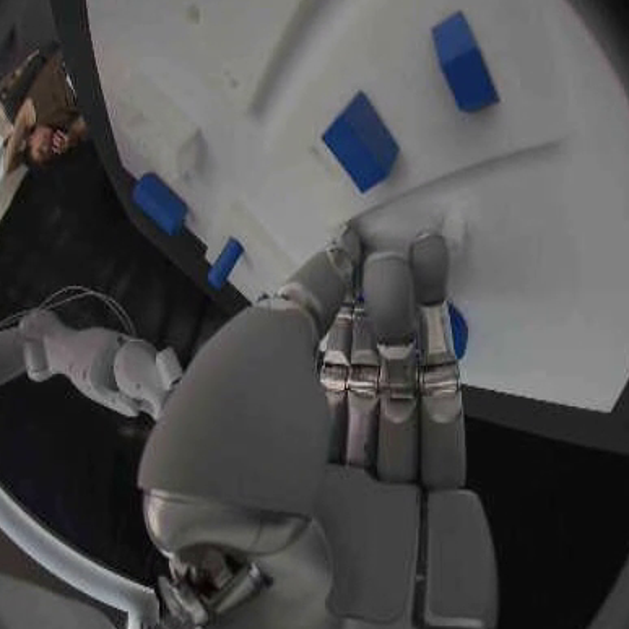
[request] Estimate the true distance between the spot at pixel (231,212) and the spot at pixel (480,449).
[1] 57.6 cm
[2] 89.9 cm
[3] 140.2 cm
[reply] [1] 57.6 cm
[request] Estimate the true distance between the spot at pixel (192,192) and the spot at pixel (475,208).
[1] 11.9 cm
[2] 22.0 cm
[3] 6.5 cm
[reply] [2] 22.0 cm
[request] Estimate the true distance between the spot at pixel (210,158) and the spot at pixel (132,410).
[1] 31.6 cm
[2] 68.5 cm
[reply] [1] 31.6 cm
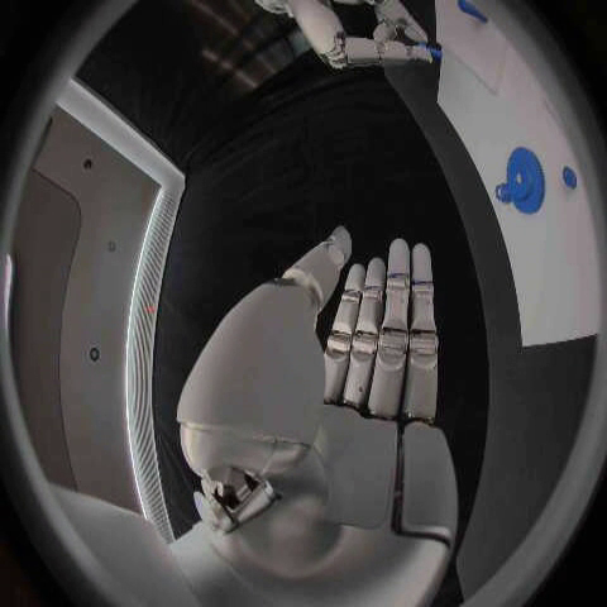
[request] Estimate the true distance between the spot at pixel (245,275) and the spot at pixel (281,178).
[1] 45.4 cm
[2] 89.7 cm
[reply] [1] 45.4 cm
[request] Estimate the true distance between the spot at pixel (240,185) and the spot at pixel (180,190).
[1] 50.8 cm
[2] 27.0 cm
[3] 95.6 cm
[4] 180.0 cm
[reply] [3] 95.6 cm
[request] Estimate the true distance between the spot at pixel (189,254) and the spot at pixel (219,173).
[1] 54.8 cm
[2] 29.7 cm
[reply] [1] 54.8 cm
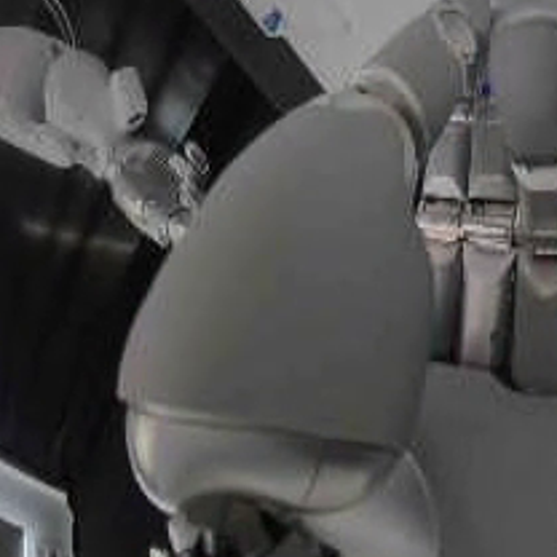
[request] Estimate the true distance between the spot at pixel (247,111) and the spot at pixel (341,54).
[1] 172.1 cm
[2] 84.2 cm
[3] 120.3 cm
[reply] [3] 120.3 cm
[request] Estimate the true distance between the spot at pixel (287,54) and the spot at pixel (111,295).
[1] 64.9 cm
[2] 130.6 cm
[3] 92.1 cm
[4] 45.7 cm
[reply] [2] 130.6 cm
[request] Estimate the true distance between the spot at pixel (220,6) and the spot at pixel (121,231).
[1] 111.1 cm
[2] 65.3 cm
[reply] [1] 111.1 cm
